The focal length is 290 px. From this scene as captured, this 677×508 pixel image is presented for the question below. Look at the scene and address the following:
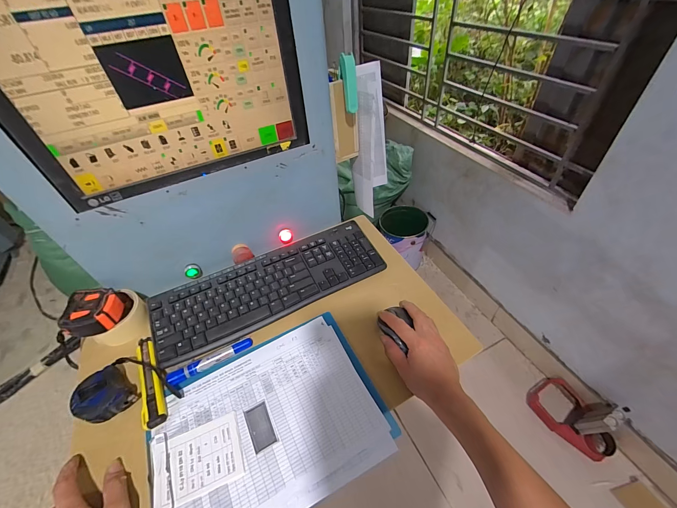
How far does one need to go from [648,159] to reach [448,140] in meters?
0.877

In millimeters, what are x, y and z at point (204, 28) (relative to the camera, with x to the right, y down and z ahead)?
(-173, -292, 380)

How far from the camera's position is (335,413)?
426 millimetres

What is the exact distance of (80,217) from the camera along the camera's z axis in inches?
17.32

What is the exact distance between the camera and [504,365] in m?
1.481

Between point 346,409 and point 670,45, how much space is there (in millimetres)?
1094

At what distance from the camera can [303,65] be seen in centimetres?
45.0

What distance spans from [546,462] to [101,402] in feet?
5.468

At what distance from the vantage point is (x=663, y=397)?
3.371ft

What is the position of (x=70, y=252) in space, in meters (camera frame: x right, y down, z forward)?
(-0.429, -0.002, 0.470)

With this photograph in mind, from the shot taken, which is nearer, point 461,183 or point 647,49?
point 647,49

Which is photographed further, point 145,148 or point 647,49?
point 647,49

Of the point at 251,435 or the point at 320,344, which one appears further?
the point at 320,344

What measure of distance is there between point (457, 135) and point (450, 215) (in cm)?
43.1

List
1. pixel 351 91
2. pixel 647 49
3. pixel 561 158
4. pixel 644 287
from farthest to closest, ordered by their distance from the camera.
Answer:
pixel 561 158 > pixel 644 287 > pixel 647 49 > pixel 351 91

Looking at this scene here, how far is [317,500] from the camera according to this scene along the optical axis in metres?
0.367

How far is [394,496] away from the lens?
1274 millimetres

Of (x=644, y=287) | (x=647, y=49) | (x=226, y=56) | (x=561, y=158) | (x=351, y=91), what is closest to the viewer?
(x=226, y=56)

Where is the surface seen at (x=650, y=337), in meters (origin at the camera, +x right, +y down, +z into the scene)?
(1.051, 0.282, 0.989)

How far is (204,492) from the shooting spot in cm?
36.9

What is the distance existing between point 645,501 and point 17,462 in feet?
9.218

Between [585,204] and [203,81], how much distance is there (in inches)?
47.66

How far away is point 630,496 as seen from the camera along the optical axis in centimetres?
124.6
